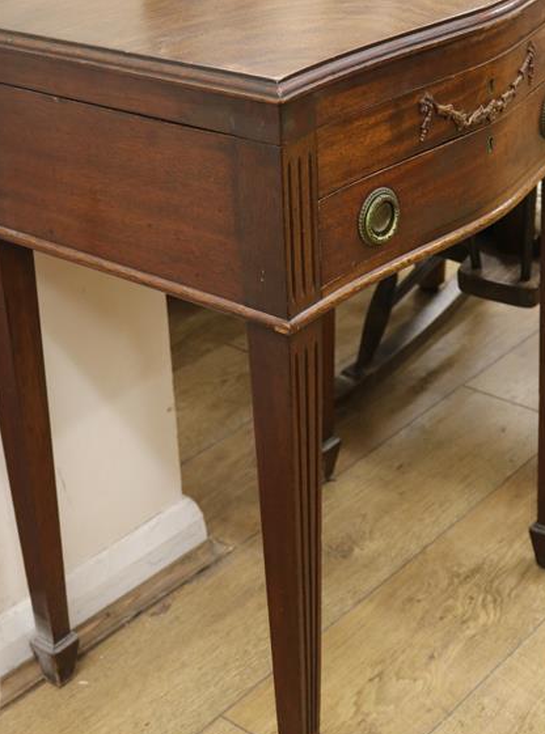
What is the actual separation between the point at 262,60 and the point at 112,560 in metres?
0.89

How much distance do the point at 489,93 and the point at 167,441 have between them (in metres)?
0.75

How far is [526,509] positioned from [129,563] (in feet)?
2.01

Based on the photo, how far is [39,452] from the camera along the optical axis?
5.10ft

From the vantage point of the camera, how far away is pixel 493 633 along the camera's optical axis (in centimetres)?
174

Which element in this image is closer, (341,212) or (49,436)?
(341,212)

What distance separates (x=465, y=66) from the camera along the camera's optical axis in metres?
1.23

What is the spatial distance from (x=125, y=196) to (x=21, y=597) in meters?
0.68

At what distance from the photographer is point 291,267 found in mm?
1118

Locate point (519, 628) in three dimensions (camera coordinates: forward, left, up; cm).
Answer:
(174, -33, -35)

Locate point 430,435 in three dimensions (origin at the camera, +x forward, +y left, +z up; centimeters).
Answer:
(220, -26, -11)

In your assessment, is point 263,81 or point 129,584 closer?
point 263,81

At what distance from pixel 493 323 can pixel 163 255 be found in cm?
143

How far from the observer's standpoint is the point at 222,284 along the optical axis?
1174mm

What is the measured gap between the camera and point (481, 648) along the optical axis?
1.71 meters

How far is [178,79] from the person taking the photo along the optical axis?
110 centimetres

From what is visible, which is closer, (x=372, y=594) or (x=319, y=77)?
(x=319, y=77)

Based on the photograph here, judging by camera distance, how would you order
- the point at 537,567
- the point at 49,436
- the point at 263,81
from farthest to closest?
the point at 537,567
the point at 49,436
the point at 263,81

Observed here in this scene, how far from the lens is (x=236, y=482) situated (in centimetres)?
210

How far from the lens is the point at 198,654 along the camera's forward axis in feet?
5.65

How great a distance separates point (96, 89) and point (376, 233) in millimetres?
284

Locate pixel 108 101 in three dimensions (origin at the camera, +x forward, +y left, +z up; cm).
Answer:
(119, 15, 24)

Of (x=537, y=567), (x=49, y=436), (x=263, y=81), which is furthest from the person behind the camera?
(x=537, y=567)
